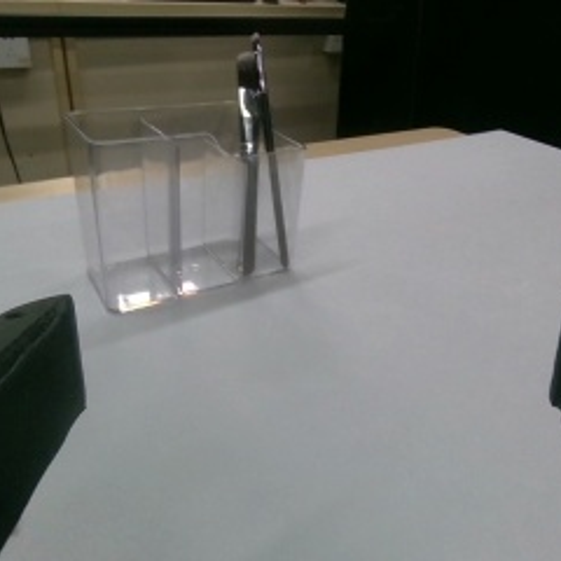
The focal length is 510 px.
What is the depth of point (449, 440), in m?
0.229
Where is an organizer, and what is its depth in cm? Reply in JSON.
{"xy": [188, 204], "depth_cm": 28.0}
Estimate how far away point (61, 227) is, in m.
0.379
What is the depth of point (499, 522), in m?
0.195
